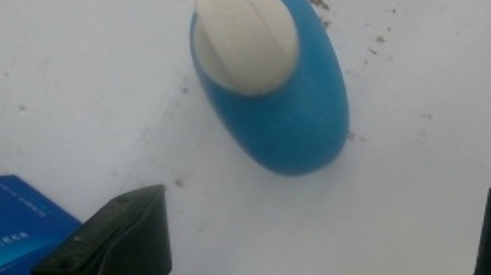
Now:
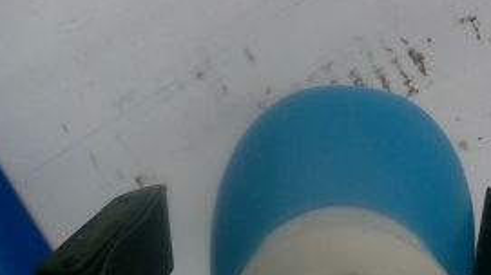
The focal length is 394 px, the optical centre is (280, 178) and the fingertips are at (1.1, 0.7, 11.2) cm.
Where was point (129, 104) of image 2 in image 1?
[149, 133]
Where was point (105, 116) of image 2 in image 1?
[138, 151]
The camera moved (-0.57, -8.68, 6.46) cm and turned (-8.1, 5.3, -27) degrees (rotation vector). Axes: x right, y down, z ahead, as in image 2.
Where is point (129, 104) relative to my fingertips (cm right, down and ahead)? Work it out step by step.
Same point in image 1: (149, 133)
Lens distortion: small
Without the rotation = (149, 133) rotated by (8.1, -5.3, 27) degrees = (154, 7)
Disparity in y = 7 - 104 = -97 px
Pixels from centre = 7 - 178 = -171 px
Depth = (focal length * move down - pixels from centre * move ahead) / disparity = (394 * (-8.68) - (-171) * 6.46) / (-97) = (-3419.92 - (-1104.66)) / (-97) = -2315.26 / (-97) = 23.9 cm
Right of the camera = (x - centre x) * depth / focal length = (129 - 280) * 23.9 / 394 = -9.2 cm
Down from the camera = (y - centre y) * depth / focal length = (104 - 178) * 23.9 / 394 = -4.5 cm
From the fingertips = (right, down, depth) - fingertips = (-9.2, -4.5, 23.9) - (1.1, 0.7, 11.2) = (-10.3, -5.2, 12.7) cm
Would closing now pinch that exact spot? no
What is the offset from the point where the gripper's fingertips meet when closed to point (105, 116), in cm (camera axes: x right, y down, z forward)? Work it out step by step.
Same point in image 1: (138, 151)
Lens distortion: small
Without the rotation = (138, 151) rotated by (8.1, -5.3, 27) degrees = (135, 19)
Disparity in y = 19 - 116 = -97 px
Pixels from centre = 19 - 178 = -159 px
Depth = (focal length * move down - pixels from centre * move ahead) / disparity = (394 * (-8.68) - (-159) * 6.46) / (-97) = (-3419.92 - (-1027.14)) / (-97) = -2392.78 / (-97) = 24.7 cm
Right of the camera = (x - centre x) * depth / focal length = (105 - 280) * 24.7 / 394 = -11.0 cm
Down from the camera = (y - centre y) * depth / focal length = (116 - 178) * 24.7 / 394 = -3.9 cm
From the fingertips = (right, down, depth) - fingertips = (-11.0, -3.9, 24.7) - (1.1, 0.7, 11.2) = (-12.1, -4.6, 13.5) cm
Would closing now pinch that exact spot? no
